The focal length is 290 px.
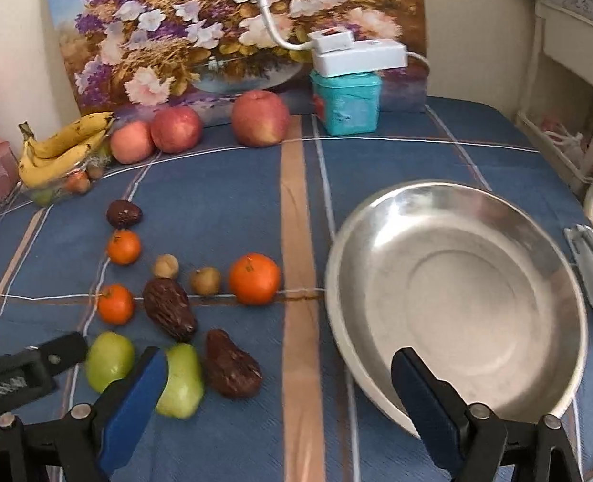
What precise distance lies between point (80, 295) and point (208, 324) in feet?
0.51

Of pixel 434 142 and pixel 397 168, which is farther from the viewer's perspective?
pixel 434 142

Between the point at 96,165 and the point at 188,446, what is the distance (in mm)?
397

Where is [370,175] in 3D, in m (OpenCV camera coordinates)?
(0.079, -0.070, 0.302)

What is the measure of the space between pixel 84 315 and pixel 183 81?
35.4 cm

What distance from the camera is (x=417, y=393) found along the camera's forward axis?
0.268 ft

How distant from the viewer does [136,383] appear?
7.4cm

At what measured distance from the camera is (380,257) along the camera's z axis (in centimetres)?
23.5

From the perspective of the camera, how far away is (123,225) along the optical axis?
287 millimetres

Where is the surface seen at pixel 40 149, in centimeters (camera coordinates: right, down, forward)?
(-42.3, -17.0, 33.3)

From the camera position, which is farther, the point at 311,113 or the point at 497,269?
the point at 311,113

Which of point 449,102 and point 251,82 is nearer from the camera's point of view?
point 251,82

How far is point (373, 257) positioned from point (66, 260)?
34.1 cm

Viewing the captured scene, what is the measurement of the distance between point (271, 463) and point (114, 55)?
1.791ft

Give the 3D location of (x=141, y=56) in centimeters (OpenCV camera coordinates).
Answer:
(-22.7, -29.1, 33.8)

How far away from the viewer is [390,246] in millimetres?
241

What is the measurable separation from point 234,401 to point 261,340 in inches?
1.91

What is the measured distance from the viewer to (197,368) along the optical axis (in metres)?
0.17

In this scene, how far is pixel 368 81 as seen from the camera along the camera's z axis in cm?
31.5

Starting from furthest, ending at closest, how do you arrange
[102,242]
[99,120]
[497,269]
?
[99,120] → [102,242] → [497,269]

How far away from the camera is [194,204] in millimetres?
300

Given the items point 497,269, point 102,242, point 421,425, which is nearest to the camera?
point 421,425

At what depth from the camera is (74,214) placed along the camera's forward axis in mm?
328
